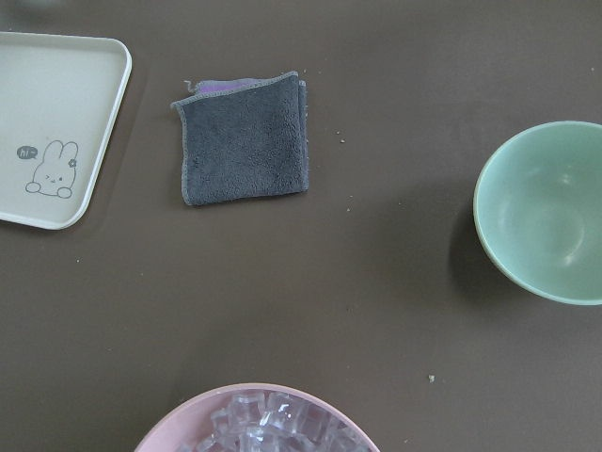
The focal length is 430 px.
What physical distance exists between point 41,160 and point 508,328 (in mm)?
494

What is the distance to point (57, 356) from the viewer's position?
0.419 meters

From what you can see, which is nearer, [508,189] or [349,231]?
[508,189]

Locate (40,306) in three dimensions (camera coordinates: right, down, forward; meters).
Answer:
(-0.263, 0.082, 0.436)

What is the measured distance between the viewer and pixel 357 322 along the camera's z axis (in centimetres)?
37.2

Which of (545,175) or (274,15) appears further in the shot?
(274,15)

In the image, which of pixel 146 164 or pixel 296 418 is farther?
pixel 146 164

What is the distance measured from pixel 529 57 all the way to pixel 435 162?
13.1 cm

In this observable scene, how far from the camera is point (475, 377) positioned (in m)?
0.345

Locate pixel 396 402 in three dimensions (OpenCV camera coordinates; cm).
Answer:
(7.6, 14.4, 35.1)

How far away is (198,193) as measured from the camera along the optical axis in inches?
16.37

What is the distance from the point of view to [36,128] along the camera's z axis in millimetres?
490

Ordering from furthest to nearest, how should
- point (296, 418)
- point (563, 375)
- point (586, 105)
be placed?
point (586, 105) > point (563, 375) > point (296, 418)

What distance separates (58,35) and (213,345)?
0.406 m

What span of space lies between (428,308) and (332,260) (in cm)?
9.1

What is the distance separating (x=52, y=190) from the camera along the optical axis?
0.465m

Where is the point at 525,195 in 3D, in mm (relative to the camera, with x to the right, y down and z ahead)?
(181, -24, 353)

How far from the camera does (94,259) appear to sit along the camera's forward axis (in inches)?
17.21

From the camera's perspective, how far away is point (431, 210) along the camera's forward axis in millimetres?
383

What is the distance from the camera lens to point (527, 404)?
33.3cm

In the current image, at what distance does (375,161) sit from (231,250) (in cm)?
15.8

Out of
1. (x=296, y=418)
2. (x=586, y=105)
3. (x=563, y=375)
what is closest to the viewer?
(x=296, y=418)

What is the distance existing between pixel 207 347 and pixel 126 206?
0.167m
